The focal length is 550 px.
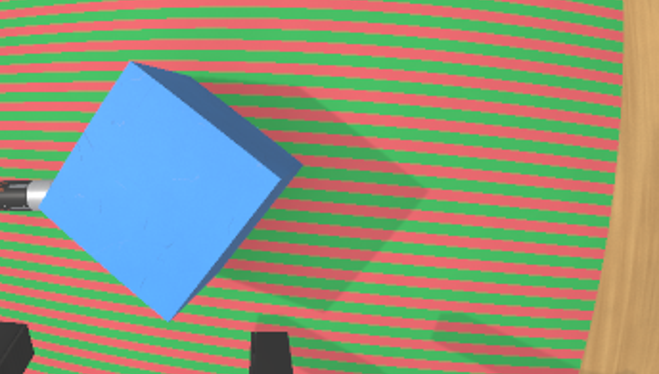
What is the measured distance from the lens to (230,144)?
159 mm

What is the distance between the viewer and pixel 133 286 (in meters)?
0.167

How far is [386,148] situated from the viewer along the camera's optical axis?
216mm

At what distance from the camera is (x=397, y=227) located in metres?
0.219

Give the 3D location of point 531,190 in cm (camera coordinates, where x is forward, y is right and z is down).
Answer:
(21.4, 8.3, 0.1)

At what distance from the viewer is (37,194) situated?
0.700 feet

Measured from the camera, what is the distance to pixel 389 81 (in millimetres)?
213

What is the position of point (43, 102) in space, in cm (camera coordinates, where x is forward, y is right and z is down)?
(22.3, -12.9, -4.0)

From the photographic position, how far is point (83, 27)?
0.218 meters

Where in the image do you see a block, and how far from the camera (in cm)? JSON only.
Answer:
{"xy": [165, 185], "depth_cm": 16.2}

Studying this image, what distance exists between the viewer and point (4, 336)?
5.28 inches

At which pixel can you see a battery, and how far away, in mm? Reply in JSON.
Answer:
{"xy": [6, 194], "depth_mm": 215}
